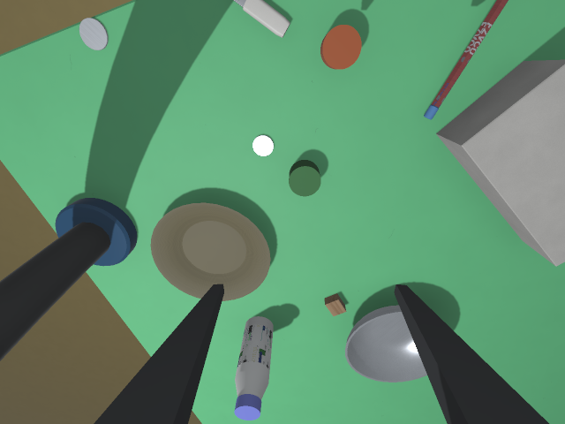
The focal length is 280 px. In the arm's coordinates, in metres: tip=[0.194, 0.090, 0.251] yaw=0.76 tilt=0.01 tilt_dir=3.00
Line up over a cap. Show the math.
Cap: pixel (305, 177)
Going straight down, the gripper lands at: (300, 152)
Offset right in the image: about 0.005 m
Offset up in the image: about -0.020 m
Image right, in the arm's axes = (cos(yaw), sin(yaw)) = (cos(0.76), sin(0.76)) = (0.725, 0.689)
Image up, in the arm's axes = (-sin(yaw), cos(yaw)) = (-0.689, 0.725)
Move = offset right * image right + offset up * image up = 0.005 * (0.725, 0.689) + (-0.020) * (-0.689, 0.725) = (0.017, -0.011) m
Target = tip + move = (0.194, 0.090) + (0.017, -0.011) = (0.211, 0.079) m
Length of the move = sqrt(0.017^2 + (-0.011)^2) = 0.02025 m
Lined up before the move (within 0.02 m)? 0.02025 >= 0.02, so no
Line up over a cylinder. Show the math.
Cylinder: pixel (341, 47)
Going straight down, the gripper lands at: (300, 152)
Offset right in the image: about 0.034 m
Offset up in the image: about 0.096 m
Image right, in the arm's axes = (cos(yaw), sin(yaw)) = (cos(0.76), sin(0.76)) = (0.725, 0.689)
Image up, in the arm's axes = (-sin(yaw), cos(yaw)) = (-0.689, 0.725)
Move = offset right * image right + offset up * image up = 0.034 * (0.725, 0.689) + 0.096 * (-0.689, 0.725) = (-0.041, 0.093) m
Target = tip + move = (0.194, 0.090) + (-0.041, 0.093) = (0.153, 0.183) m
Length of the move = sqrt((-0.041)^2 + 0.093^2) = 0.102 m
Lined up before the move (within 0.02 m)? 0.102 >= 0.02, so no
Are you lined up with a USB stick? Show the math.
USB stick: pixel (266, 15)
Going straight down, the gripper lands at: (300, 152)
Offset right in the image: about -0.030 m
Offset up in the image: about 0.122 m
Image right, in the arm's axes = (cos(yaw), sin(yaw)) = (cos(0.76), sin(0.76)) = (0.725, 0.689)
Image up, in the arm's axes = (-sin(yaw), cos(yaw)) = (-0.689, 0.725)
Move = offset right * image right + offset up * image up = -0.030 * (0.725, 0.689) + 0.122 * (-0.689, 0.725) = (-0.106, 0.068) m
Target = tip + move = (0.194, 0.090) + (-0.106, 0.068) = (0.088, 0.158) m
Length of the move = sqrt((-0.106)^2 + 0.068^2) = 0.126 m
Lined up (within 0.02 m)? 0.126 >= 0.02, so no
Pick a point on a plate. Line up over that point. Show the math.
Plate: pixel (210, 250)
Going straight down, the gripper lands at: (300, 152)
Offset right in the image: about -0.115 m
Offset up in the image: about -0.125 m
Image right, in the arm's axes = (cos(yaw), sin(yaw)) = (cos(0.76), sin(0.76)) = (0.725, 0.689)
Image up, in the arm's axes = (-sin(yaw), cos(yaw)) = (-0.689, 0.725)
Move = offset right * image right + offset up * image up = -0.115 * (0.725, 0.689) + (-0.125) * (-0.689, 0.725) = (0.003, -0.170) m
Target = tip + move = (0.194, 0.090) + (0.003, -0.170) = (0.197, -0.080) m
Length of the move = sqrt(0.003^2 + (-0.170)^2) = 0.170 m
Lined up before the move (within 0.02 m)? 0.170 >= 0.02, so no
